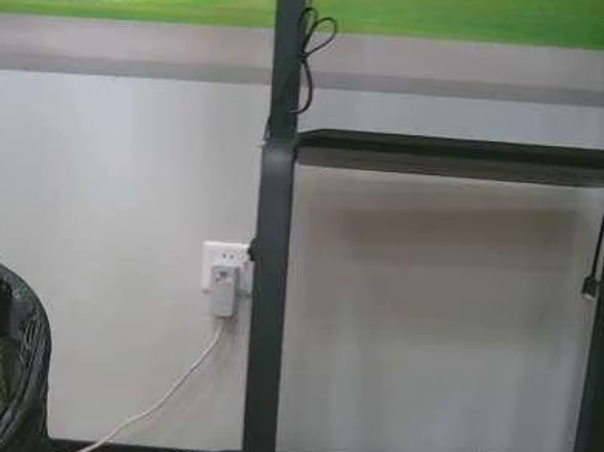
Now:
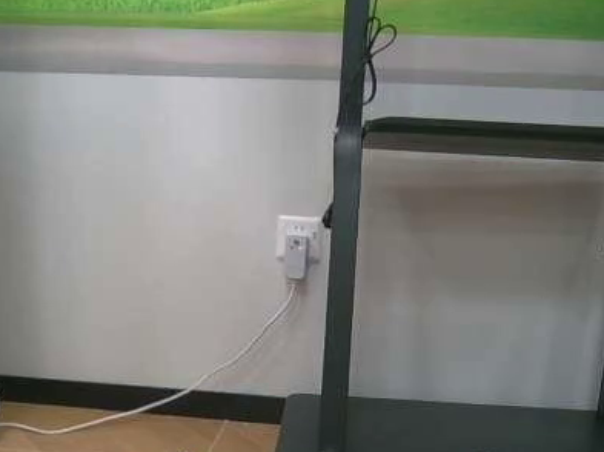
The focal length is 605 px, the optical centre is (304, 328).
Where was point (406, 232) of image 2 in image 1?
[352, 264]
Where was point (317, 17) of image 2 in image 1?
[248, 10]
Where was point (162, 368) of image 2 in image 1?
[69, 418]
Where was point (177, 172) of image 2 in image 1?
[83, 188]
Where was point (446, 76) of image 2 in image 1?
[399, 83]
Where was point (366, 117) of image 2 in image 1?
[301, 128]
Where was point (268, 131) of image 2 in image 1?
[190, 142]
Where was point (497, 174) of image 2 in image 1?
[456, 198]
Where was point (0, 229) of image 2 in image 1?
out of view
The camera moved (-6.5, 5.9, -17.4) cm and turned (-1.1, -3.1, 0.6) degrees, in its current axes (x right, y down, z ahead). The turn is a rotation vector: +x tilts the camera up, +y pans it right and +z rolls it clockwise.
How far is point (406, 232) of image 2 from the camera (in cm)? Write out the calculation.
In image 1: (352, 264)
Lens distortion: small
With the camera's turn undone = (352, 264) rotated by (1.1, 3.1, -0.6) degrees = (385, 251)
Parallax in x = 385 - 406 = -21 px
Pixels from centre = 385 - 304 = 81 px
Depth = (focal length × move right - pixels from centre × move ahead) / parallax = (605 × (-6.5) - 81 × (-17.4)) / (-21) = (-3932.5 - (-1409.4)) / (-21) = -2523.1 / (-21) = 120.1 cm
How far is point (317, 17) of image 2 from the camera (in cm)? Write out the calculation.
In image 1: (248, 10)
Lens distortion: small
With the camera's turn undone = (248, 10) rotated by (1.1, 3.1, -0.6) degrees = (277, -3)
Parallax in x = 277 - 317 = -40 px
Pixels from centre = 277 - 304 = -27 px
Depth = (focal length × move right - pixels from centre × move ahead) / parallax = (605 × (-6.5) - (-27) × (-17.4)) / (-40) = (-3932.5 - 469.8) / (-40) = -4402.3 / (-40) = 110.1 cm
